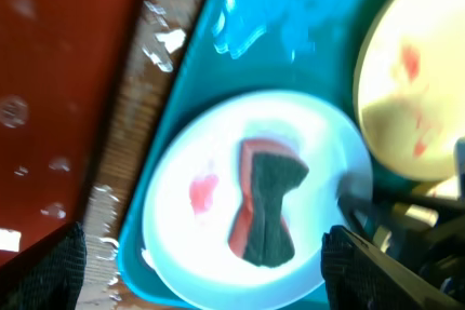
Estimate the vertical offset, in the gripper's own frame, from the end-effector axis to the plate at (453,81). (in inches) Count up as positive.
-1.3
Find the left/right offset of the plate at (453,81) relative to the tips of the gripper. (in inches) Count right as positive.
8.6
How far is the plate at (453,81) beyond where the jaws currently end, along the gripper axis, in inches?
8.5
